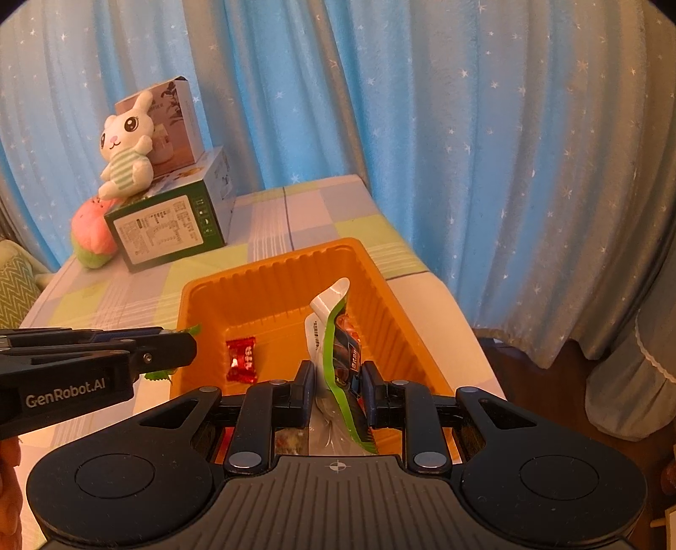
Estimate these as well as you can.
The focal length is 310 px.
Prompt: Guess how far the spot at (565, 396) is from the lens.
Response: 37.1 in.

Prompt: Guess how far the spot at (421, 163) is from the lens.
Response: 29.0 in.

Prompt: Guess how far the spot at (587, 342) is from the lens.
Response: 39.1 in.

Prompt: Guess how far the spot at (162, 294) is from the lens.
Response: 17.5 in.

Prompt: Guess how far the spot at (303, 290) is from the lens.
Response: 14.8 in.

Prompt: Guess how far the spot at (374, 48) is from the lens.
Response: 21.2 in.

